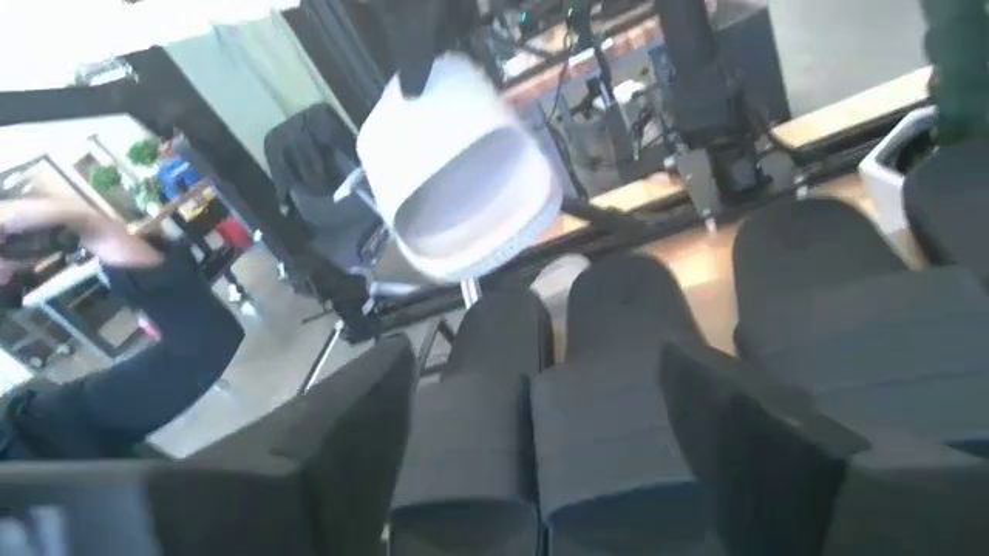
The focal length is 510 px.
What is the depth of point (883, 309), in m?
0.19
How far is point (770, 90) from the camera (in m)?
2.20
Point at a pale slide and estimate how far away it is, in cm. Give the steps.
Location: (459, 175)
Endpoints: (394, 76), (509, 260)
Size in the image = sqrt((509 - 394)^2 + (260 - 76)^2) = 217 px
Actual size: about 12.9 cm
Distance from the camera = focal length * actual size / size in the image = 510 * 12.9 / 217 = 30.3 cm
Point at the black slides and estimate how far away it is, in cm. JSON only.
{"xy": [618, 419], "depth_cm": 20.2}
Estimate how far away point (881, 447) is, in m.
0.06
